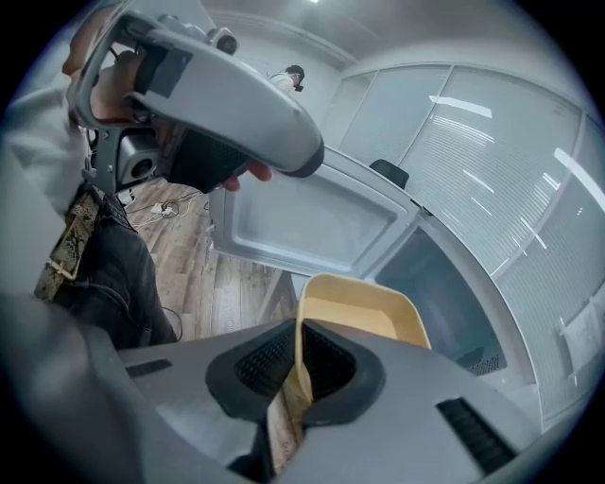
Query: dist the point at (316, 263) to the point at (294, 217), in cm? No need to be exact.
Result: Around 11 cm, point to point.
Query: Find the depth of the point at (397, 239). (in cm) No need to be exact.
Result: About 25 cm.
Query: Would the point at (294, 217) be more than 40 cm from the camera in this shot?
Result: no
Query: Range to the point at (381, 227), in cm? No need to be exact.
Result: That's 25 cm.
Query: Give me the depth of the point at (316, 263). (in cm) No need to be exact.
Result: It's roughly 30 cm from the lens.
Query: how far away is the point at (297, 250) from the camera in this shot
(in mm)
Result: It's about 281 mm away.
